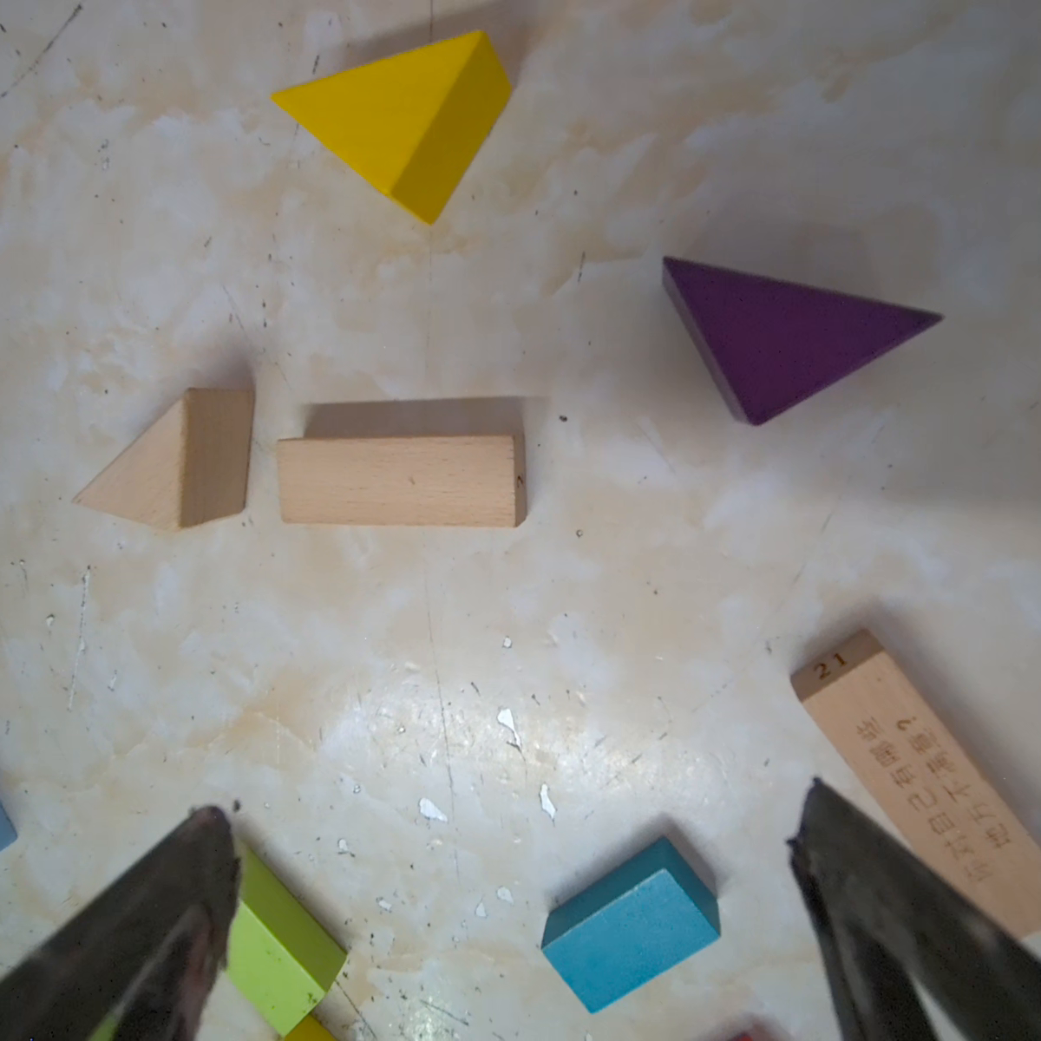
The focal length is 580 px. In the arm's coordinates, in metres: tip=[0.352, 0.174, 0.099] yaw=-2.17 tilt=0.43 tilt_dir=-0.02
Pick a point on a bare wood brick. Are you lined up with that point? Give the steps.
Bare wood brick: at (398, 483)
Where the gripper would land: (592, 655)
Error right in the image ≈ -0.056 m
Error up in the image ≈ 0.048 m
Image right, in the arm's axes = (cos(yaw), sin(yaw)) = (cos(-2.17), sin(-2.17)) = (-0.564, -0.826)
Image up, in the arm's axes = (-sin(yaw), cos(yaw)) = (0.826, -0.564)
Move = error right × image right + error up × image up = -0.056 × (-0.564, -0.826) + 0.048 × (0.826, -0.564) = (0.071, 0.019) m
Target = tip + move = (0.352, 0.174) + (0.071, 0.019) = (0.423, 0.193) m
Length of the move = √(0.071² + 0.019²) = 0.073 m
Lined up (within 0.02 m)? 0.073 ≥ 0.02, so no
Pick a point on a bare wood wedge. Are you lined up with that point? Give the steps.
Bare wood wedge: at (184, 463)
Where the gripper would land: (592, 655)
Error right in the image ≈ -0.116 m
Error up in the image ≈ 0.053 m
Image right, in the arm's axes = (cos(yaw), sin(yaw)) = (cos(-2.17), sin(-2.17)) = (-0.564, -0.826)
Image up, in the arm's axes = (-sin(yaw), cos(yaw)) = (0.826, -0.564)
Move = error right × image right + error up × image up = -0.116 × (-0.564, -0.826) + 0.053 × (0.826, -0.564) = (0.109, 0.066) m
Target = tip + move = (0.352, 0.174) + (0.109, 0.066) = (0.461, 0.240) m
Length of the move = √(0.109² + 0.066²) = 0.127 m
Lined up (within 0.02 m)? 0.127 ≥ 0.02, so no
